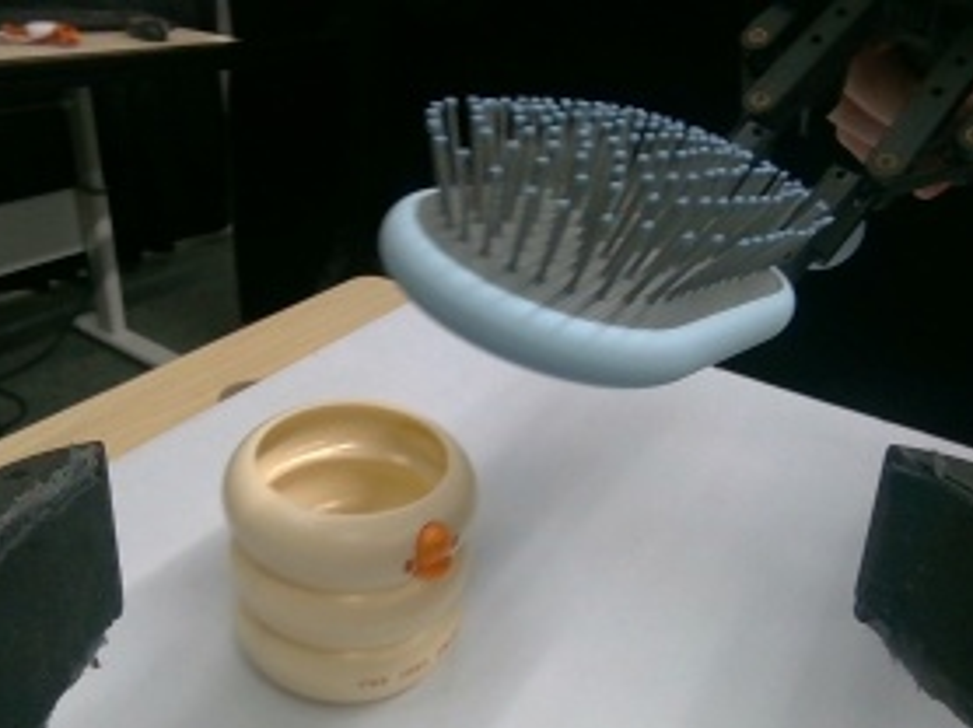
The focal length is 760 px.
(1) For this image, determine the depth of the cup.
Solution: 27.2 centimetres
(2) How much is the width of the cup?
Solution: 9.5 centimetres
